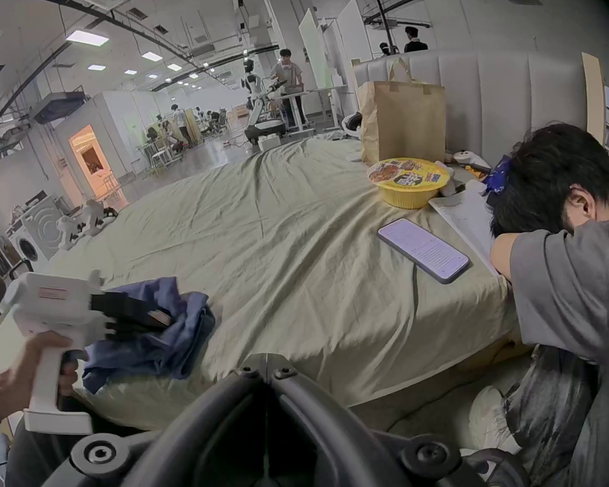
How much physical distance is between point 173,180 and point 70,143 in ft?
16.46

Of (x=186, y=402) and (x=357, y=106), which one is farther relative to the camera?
(x=357, y=106)

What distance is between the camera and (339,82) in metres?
3.29

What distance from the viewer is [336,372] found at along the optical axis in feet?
0.89

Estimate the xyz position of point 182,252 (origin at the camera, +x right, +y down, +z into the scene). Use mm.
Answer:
(-280, 18, 503)

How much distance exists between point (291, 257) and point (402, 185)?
0.26m

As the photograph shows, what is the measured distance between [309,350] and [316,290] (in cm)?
9.8

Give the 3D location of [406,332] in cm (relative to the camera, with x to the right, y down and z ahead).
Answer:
(13.1, 10.8, 27.3)

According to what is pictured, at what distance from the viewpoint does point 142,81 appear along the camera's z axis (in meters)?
4.99

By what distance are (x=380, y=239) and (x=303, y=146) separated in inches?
31.72

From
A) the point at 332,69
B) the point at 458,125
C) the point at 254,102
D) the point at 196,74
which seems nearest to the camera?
the point at 458,125

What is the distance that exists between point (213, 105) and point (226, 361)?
759.7cm

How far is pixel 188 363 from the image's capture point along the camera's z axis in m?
0.26

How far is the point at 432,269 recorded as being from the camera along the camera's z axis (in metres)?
0.33

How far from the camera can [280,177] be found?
30.29 inches

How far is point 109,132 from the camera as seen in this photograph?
4.82 metres

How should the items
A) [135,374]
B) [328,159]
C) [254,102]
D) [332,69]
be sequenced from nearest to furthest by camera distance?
[135,374]
[328,159]
[332,69]
[254,102]

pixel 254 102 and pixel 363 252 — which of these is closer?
pixel 363 252

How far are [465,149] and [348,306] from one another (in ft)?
2.12

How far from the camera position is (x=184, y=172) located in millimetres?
4009

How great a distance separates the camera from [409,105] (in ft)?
1.71

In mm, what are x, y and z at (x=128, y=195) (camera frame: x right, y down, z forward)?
(-3678, -1105, 4072)

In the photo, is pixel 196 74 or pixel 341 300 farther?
pixel 196 74
